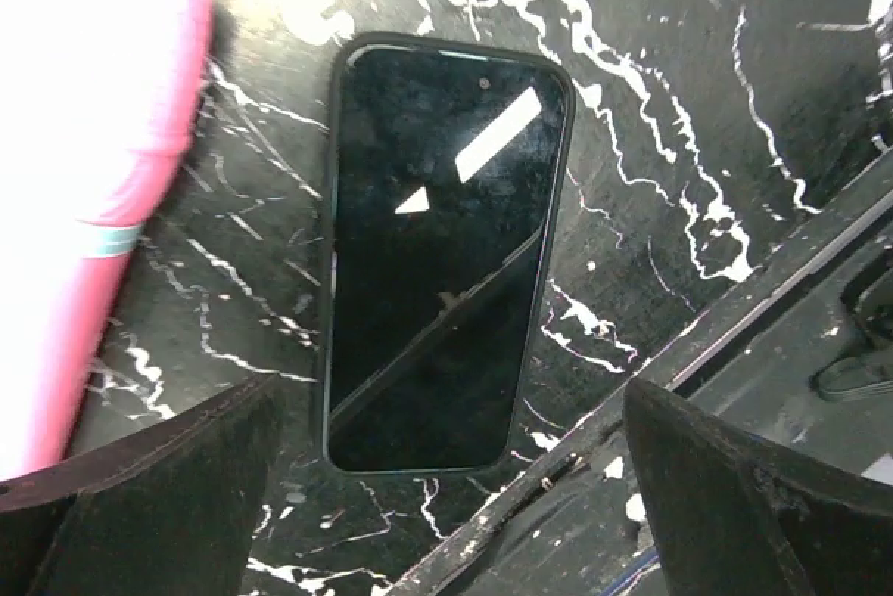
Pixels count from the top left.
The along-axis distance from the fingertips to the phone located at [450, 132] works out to 7.4 cm.
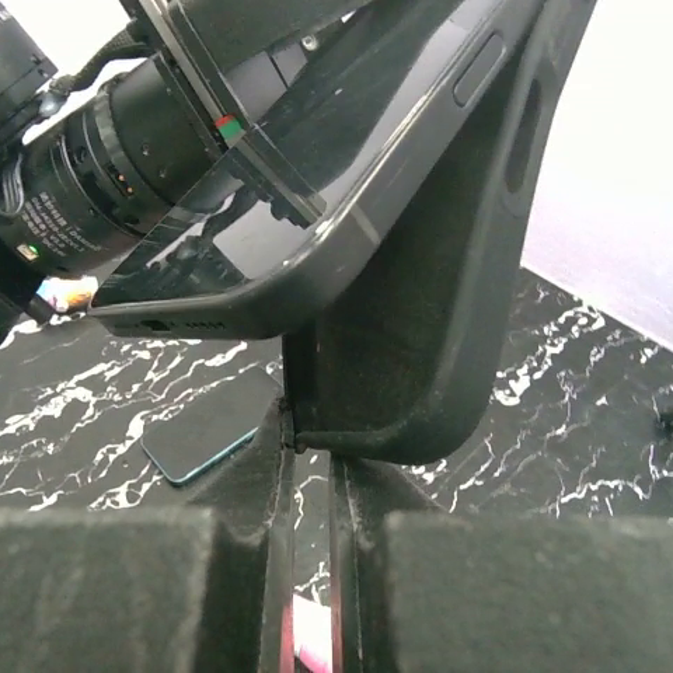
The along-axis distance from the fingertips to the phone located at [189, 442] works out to 18.8 cm.
